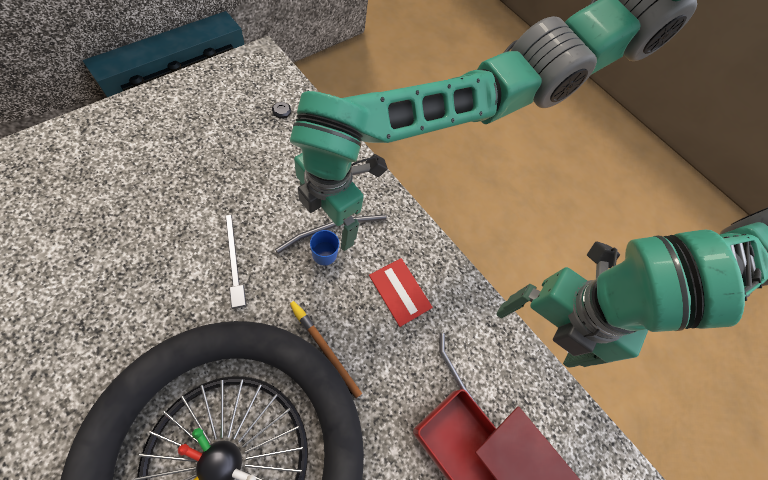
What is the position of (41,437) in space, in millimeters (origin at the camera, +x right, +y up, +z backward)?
(-571, -329, -647)

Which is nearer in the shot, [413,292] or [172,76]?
[413,292]

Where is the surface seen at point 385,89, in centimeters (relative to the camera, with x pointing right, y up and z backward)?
(0.8, 83.5, -215.3)

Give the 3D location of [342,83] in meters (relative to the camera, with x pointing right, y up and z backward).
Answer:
(-0.227, 0.857, -2.126)

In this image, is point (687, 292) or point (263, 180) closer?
point (687, 292)

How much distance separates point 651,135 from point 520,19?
112.1 cm

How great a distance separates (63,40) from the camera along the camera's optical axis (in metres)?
1.344

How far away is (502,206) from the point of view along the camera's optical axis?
76.62 inches

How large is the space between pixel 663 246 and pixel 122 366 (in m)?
0.837

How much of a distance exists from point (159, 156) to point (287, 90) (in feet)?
1.169

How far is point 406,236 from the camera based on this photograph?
900 mm

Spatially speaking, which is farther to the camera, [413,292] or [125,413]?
[413,292]

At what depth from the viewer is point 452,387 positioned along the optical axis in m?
0.776

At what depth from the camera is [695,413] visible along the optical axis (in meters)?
1.654

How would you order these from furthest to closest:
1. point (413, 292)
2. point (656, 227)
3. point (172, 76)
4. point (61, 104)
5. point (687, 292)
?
point (656, 227) > point (61, 104) > point (172, 76) > point (413, 292) > point (687, 292)

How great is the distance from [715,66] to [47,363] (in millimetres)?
2767

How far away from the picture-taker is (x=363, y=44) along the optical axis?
2.273 meters

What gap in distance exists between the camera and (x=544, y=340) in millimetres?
1689

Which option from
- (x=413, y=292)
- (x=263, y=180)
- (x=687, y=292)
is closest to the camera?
(x=687, y=292)

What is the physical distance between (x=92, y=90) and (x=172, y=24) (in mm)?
410

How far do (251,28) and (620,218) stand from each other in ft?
6.709

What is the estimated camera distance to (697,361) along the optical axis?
175.4cm

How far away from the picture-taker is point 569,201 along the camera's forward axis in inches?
79.55
